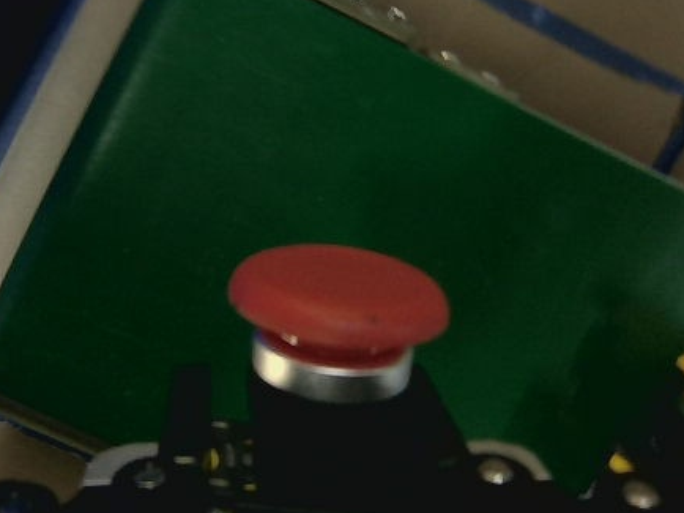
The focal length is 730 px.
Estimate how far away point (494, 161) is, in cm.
22.7
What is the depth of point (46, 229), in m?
0.223
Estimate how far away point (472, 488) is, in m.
0.110
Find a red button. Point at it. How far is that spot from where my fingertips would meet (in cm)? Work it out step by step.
Where the fingertips would meet: pixel (297, 410), depth ≈ 16.0 cm
Red button: pixel (339, 303), depth ≈ 13.9 cm
Ahead = object depth - fingertip depth = 13.9 - 16.0 = -2.1 cm
Right of the fingertips ≈ 0.6 cm
Down from the fingertips ≈ -2.8 cm
Distance = √(ahead² + right² + down²) = √((-2.1)² + 0.6² + (-2.8)²) = 3.6 cm
